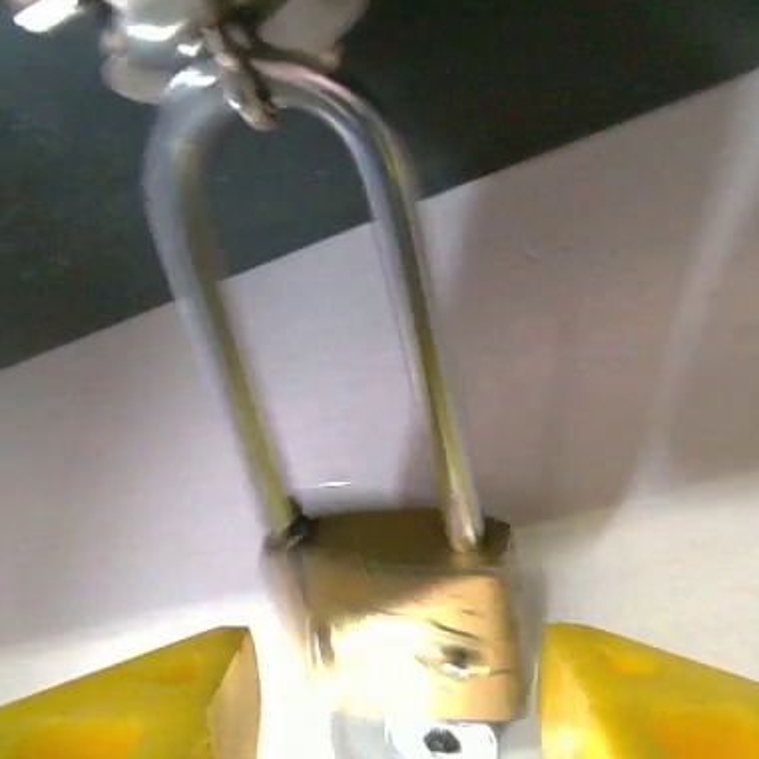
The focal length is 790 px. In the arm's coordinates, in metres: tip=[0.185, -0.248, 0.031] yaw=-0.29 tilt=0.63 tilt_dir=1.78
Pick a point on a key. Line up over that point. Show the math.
Key: at (437, 750)
Spot straight below the gripper: (396, 666)
Offset right in the image ~ 0.001 m
Offset up in the image ~ -0.014 m
Image right, in the arm's axes = (cos(yaw), sin(yaw)) = (cos(-0.29), sin(-0.29)) = (0.958, -0.286)
Image up, in the arm's axes = (-sin(yaw), cos(yaw)) = (0.286, 0.958)
Move = offset right * image right + offset up * image up = 0.001 * (0.958, -0.286) + (-0.014) * (0.286, 0.958) = (-0.003, -0.014) m
Goal = tip + move = (0.185, -0.248) + (-0.003, -0.014) = (0.182, -0.262) m
Length of the move = sqrt((-0.003)**2 + (-0.014)**2) = 0.014 m
Lined up before moving (within 0.02 m)? 0.014 < 0.02, so yes
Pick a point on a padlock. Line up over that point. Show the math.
Padlock: at (401, 602)
Spot straight below the gripper: (396, 666)
Offset right in the image ~ 0.003 m
Offset up in the image ~ 0.008 m
Image right, in the arm's axes = (cos(yaw), sin(yaw)) = (cos(-0.29), sin(-0.29)) = (0.958, -0.286)
Image up, in the arm's axes = (-sin(yaw), cos(yaw)) = (0.286, 0.958)
Move = offset right * image right + offset up * image up = 0.003 * (0.958, -0.286) + 0.008 * (0.286, 0.958) = (0.005, 0.007) m
Goal = tip + move = (0.185, -0.248) + (0.005, 0.007) = (0.190, -0.241) m
Length of the move = sqrt(0.005**2 + 0.007**2) = 0.009 m
Lined up before moving (within 0.02 m)? 0.009 < 0.02, so yes
